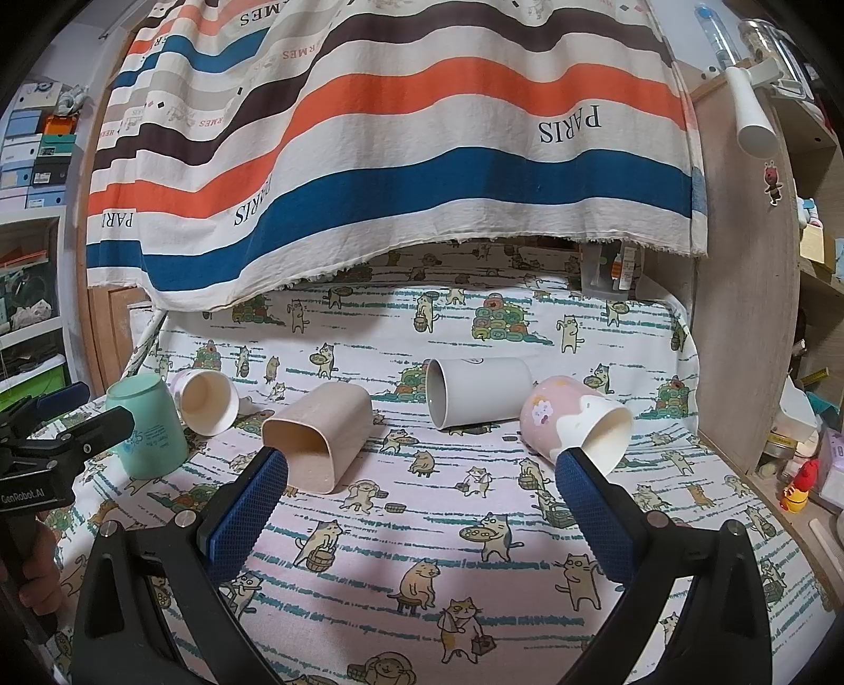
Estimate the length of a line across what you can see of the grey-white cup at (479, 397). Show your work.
Physical span ≈ 7.1 cm
Edge pixels: (478, 362), (480, 424)
Apparent span = √((480 − 478)² + (424 − 362)²) = 62 px
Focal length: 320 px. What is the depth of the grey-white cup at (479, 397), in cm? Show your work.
Distance from the camera = focal length × physical span ÷ apparent span = 320 × 7.1 ÷ 62 = 36.6 cm
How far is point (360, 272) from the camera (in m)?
0.54
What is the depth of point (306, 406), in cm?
26.5
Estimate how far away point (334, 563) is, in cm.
18.0
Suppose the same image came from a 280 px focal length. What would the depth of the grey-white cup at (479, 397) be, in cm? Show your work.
Distance from the camera = focal length × physical span ÷ apparent span = 280 × 7.1 ÷ 62 = 32.1 cm
